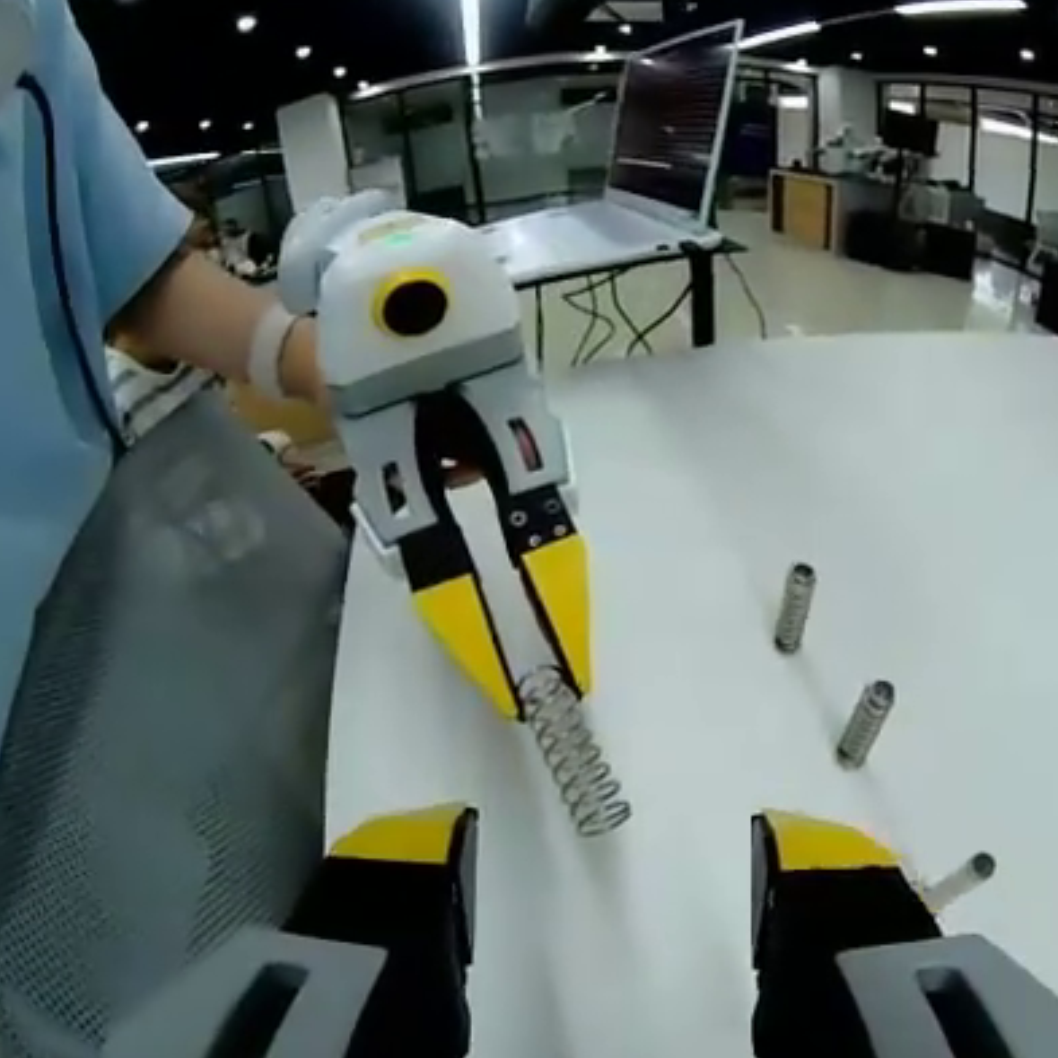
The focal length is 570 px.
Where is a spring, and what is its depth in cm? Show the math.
Position in the image: (593, 798)
Edge pixels: (531, 671), (609, 831)
Apparent size = sqrt((609 - 531)^2 + (831 - 671)^2) = 178 px
Actual size ≈ 5.3 cm
Depth = focal length * actual size / apparent size = 570 * 5.3 / 178 = 17.0 cm
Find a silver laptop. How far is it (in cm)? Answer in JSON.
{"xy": [677, 84], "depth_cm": 45.5}
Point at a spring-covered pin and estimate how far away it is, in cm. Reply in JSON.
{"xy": [868, 717], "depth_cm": 22.1}
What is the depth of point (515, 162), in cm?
448.5
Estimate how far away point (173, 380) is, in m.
0.290
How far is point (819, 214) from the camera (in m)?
3.796
